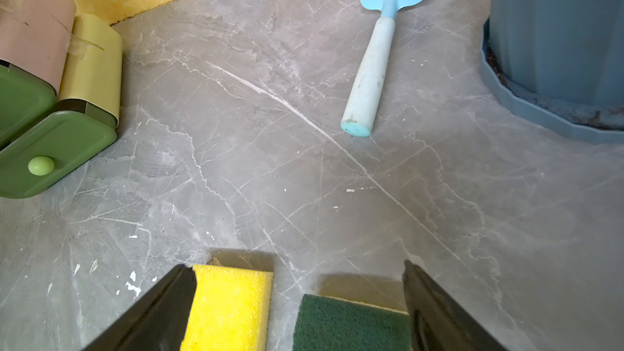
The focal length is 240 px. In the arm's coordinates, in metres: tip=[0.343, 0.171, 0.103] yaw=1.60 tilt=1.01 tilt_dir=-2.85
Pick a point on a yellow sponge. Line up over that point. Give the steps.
Yellow sponge: at (229, 312)
Spot straight below the gripper: (345, 279)
Gap right in the picture: about -0.085 m
Gap up in the picture: about -0.021 m
Picture right, in the arm's axes = (cos(yaw), sin(yaw)) = (cos(1.60), sin(1.60)) = (-0.029, 1.000)
Picture up, in the arm's axes = (-sin(yaw), cos(yaw)) = (-1.000, -0.029)
Move = gap right * picture right + gap up * picture up = -0.085 * (-0.029, 1.000) + (-0.021) * (-1.000, -0.029) = (0.023, -0.084) m
Goal = tip + move = (0.343, 0.171) + (0.023, -0.084) = (0.366, 0.087) m
Distance to move = sqrt(0.023^2 + (-0.084)^2) = 0.087 m
Lined up before the move (within 0.02 m)? 0.087 >= 0.02, so no
